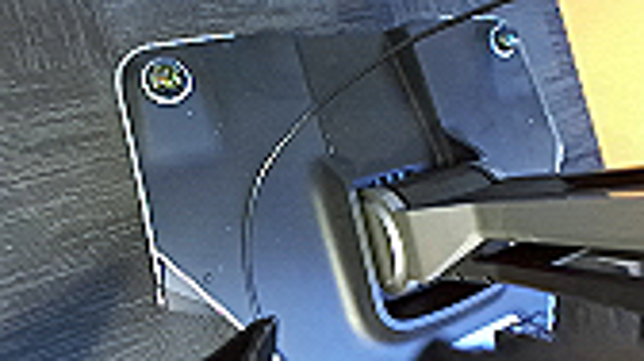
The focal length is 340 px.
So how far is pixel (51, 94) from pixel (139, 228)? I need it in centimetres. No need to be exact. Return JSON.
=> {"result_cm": 28}
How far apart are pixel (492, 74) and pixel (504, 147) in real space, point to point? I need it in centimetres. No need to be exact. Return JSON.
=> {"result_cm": 13}
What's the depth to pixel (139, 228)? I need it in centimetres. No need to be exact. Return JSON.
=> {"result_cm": 62}
